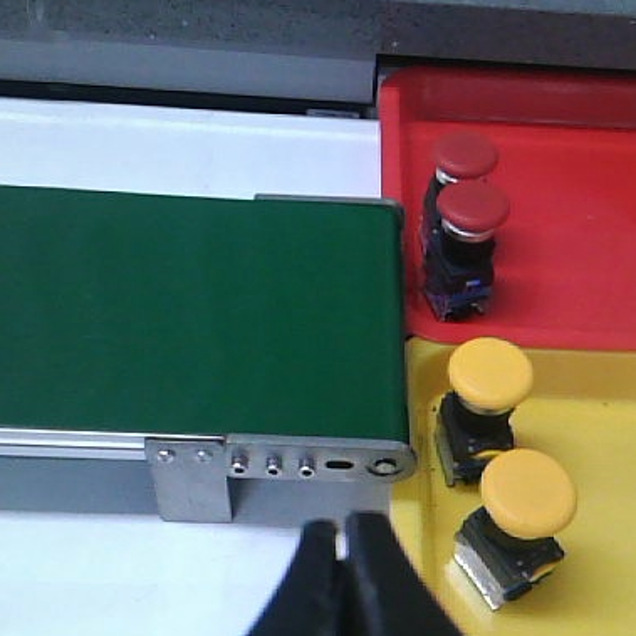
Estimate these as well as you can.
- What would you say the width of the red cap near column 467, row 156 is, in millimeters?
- about 34 millimeters
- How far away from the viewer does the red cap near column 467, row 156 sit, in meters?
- about 0.447 meters
